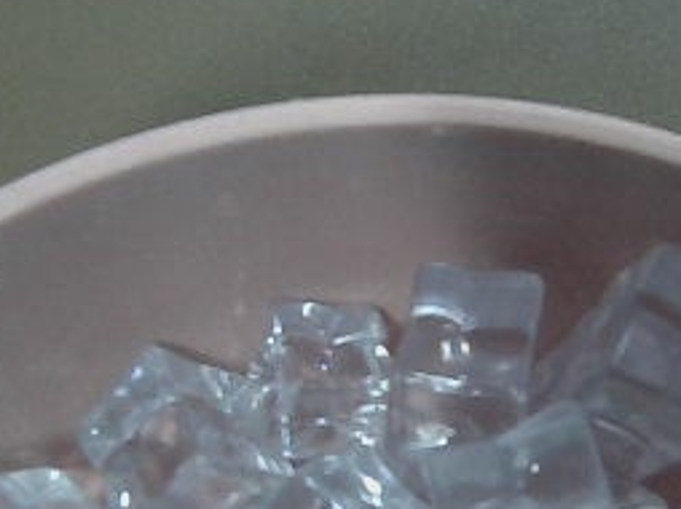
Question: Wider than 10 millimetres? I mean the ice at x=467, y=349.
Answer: yes

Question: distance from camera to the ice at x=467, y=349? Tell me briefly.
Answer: Measured from the camera, the ice at x=467, y=349 is 18.6 centimetres away.

